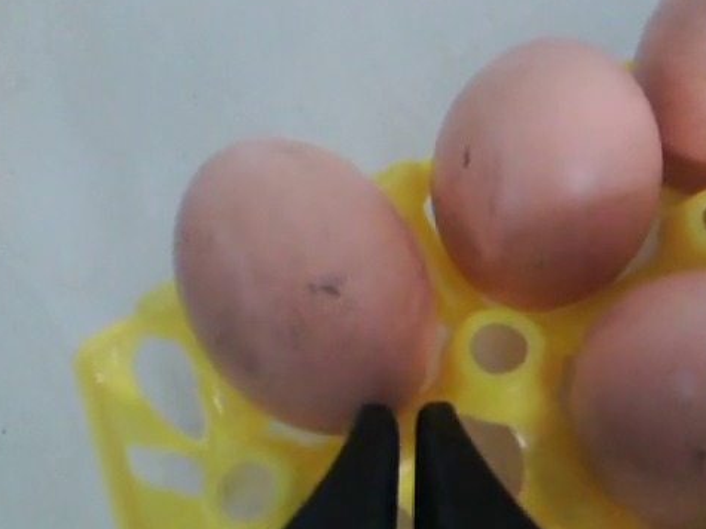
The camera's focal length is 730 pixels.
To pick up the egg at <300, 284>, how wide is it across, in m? 0.040 m.
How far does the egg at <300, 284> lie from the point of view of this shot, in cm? 11.3 cm.
